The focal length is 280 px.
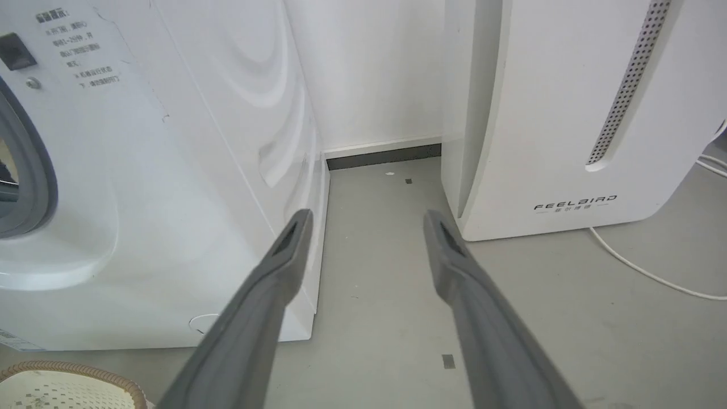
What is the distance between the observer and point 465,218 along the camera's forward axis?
53.1 cm

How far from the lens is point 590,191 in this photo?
46.4 cm

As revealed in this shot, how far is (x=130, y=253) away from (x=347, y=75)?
57.3cm

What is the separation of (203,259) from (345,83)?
0.544m

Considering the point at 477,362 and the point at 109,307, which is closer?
the point at 477,362

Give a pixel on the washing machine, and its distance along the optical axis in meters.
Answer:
(171,171), 0.226 meters

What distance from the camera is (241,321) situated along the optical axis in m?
0.065

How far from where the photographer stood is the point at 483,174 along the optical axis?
441 mm

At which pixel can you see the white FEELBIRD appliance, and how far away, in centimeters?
(568, 114), 36.5 centimeters

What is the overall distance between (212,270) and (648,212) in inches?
29.33

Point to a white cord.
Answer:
(652, 276)

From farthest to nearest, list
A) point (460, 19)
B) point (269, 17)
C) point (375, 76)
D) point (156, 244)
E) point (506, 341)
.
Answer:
1. point (375, 76)
2. point (269, 17)
3. point (460, 19)
4. point (156, 244)
5. point (506, 341)

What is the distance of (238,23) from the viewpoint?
0.332 metres

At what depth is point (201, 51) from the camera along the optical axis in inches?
9.72

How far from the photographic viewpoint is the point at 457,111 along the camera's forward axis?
0.467m

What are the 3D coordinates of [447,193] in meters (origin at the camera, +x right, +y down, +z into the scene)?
(0.194, -0.017, 0.633)

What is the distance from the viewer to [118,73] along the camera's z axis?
17.6 cm

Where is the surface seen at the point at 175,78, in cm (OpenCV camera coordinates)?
(-14.2, -9.3, 20.8)

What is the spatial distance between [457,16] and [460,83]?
9.1 centimetres

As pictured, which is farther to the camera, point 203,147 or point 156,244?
point 156,244
